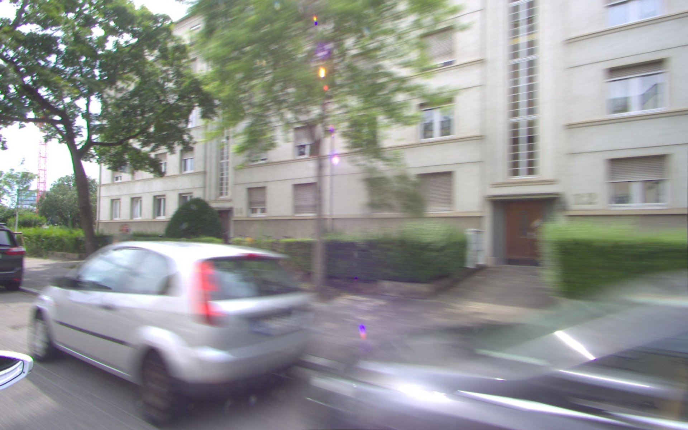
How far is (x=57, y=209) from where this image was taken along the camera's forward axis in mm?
46102

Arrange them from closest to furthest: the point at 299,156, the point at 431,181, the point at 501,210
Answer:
the point at 501,210
the point at 431,181
the point at 299,156

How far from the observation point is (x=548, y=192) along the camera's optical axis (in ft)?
42.8

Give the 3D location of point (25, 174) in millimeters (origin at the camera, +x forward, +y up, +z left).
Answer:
(19575, 2507, 17762)

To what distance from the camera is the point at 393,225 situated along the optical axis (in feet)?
52.8

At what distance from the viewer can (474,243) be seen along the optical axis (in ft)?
39.2

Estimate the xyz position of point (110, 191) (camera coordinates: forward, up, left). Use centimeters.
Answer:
(3004, 244, 2000)

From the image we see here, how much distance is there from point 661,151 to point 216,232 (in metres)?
17.0

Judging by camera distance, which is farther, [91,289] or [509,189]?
[509,189]

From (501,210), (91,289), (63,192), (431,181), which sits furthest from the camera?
(63,192)

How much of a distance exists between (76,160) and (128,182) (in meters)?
15.4

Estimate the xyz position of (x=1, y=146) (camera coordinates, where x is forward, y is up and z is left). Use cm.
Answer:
(1553, 319, 1515)

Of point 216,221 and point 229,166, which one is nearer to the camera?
point 216,221

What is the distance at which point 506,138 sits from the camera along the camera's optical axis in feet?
46.0

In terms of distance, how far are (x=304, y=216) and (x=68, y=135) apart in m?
10.6

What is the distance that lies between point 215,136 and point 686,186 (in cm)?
1396

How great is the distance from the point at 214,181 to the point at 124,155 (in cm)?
546

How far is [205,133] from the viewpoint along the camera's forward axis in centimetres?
765

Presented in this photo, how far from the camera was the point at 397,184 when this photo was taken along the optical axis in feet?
52.8

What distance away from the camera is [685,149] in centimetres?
1100

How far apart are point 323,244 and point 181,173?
20.1m

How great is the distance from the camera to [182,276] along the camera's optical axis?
2977 mm

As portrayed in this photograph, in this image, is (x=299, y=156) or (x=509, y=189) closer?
(x=509, y=189)
